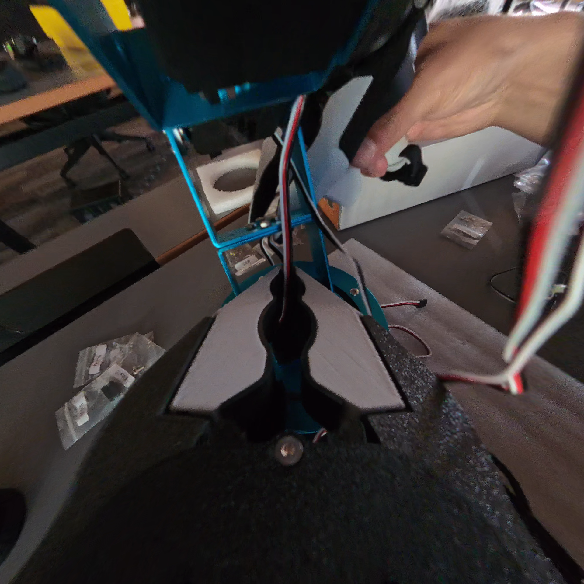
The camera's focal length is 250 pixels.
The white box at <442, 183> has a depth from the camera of 32.8 cm.
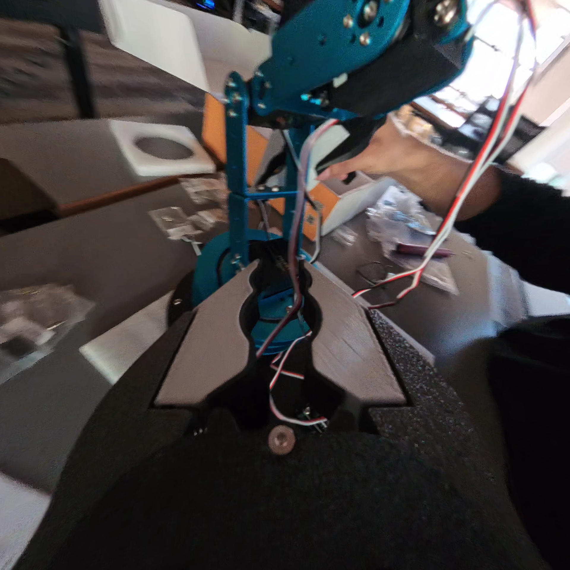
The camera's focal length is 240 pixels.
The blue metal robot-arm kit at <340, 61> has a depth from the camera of 9.0 cm.
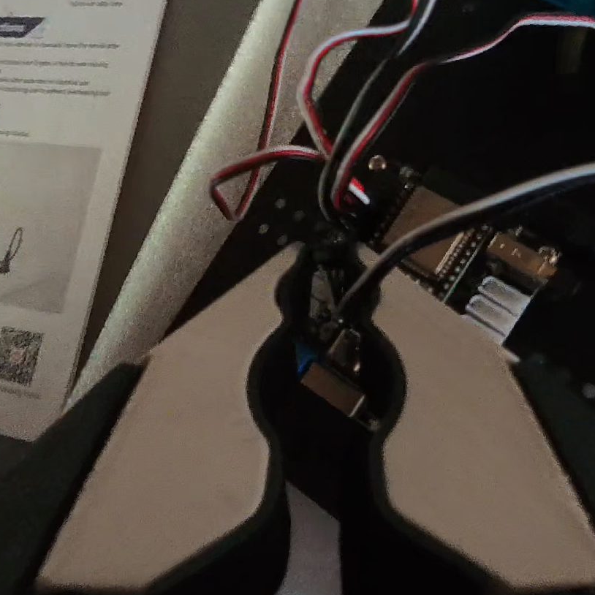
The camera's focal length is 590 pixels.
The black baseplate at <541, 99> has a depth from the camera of 18.0 cm.
